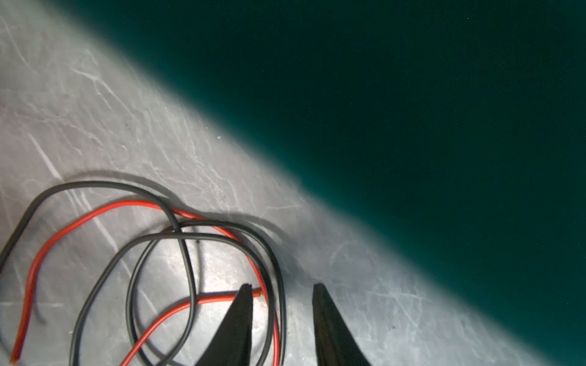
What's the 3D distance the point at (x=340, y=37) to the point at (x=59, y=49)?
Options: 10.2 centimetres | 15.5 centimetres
15.5 centimetres
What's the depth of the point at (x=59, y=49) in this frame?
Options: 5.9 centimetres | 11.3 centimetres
11.3 centimetres
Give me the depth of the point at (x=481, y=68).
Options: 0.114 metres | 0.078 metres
0.114 metres
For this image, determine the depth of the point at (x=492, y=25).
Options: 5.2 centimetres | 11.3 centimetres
11.3 centimetres
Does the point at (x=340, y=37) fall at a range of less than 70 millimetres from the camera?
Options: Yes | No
No
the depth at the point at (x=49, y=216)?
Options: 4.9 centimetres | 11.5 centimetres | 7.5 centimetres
11.5 centimetres
